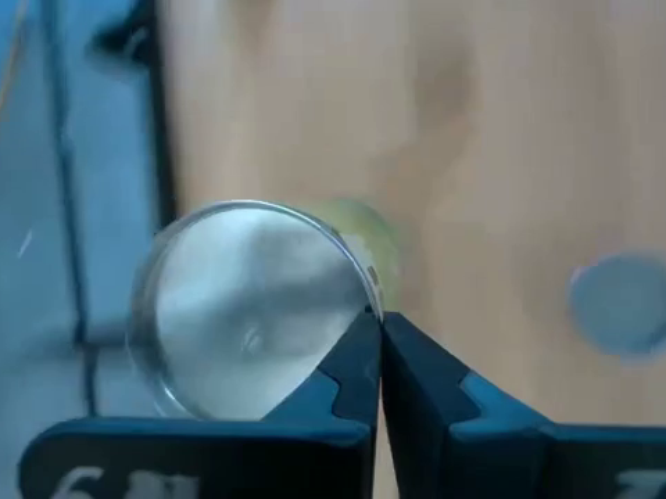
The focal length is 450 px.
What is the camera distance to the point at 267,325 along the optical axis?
12.4cm

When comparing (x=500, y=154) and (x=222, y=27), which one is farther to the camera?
(x=222, y=27)

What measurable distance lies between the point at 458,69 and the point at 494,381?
24.3 cm

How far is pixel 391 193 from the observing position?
14.61 inches

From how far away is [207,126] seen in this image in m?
0.443

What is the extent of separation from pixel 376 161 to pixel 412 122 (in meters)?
0.042

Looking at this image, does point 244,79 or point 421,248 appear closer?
point 421,248

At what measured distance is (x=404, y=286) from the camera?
1.205 feet

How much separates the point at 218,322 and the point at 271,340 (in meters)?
0.016

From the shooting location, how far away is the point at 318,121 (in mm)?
397

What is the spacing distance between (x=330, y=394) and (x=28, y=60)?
0.691m

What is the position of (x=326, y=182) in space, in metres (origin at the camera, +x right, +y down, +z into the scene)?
(-0.005, -0.059, 0.394)

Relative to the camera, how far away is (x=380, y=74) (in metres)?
0.374

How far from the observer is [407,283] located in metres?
0.366

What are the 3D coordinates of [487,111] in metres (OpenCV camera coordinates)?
(0.118, -0.105, 0.341)

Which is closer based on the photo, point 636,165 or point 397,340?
point 397,340

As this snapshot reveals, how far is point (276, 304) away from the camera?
12.1 centimetres

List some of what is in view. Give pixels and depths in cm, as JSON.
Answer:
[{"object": "green-yellow can", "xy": [251, 305], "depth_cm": 12.3}]
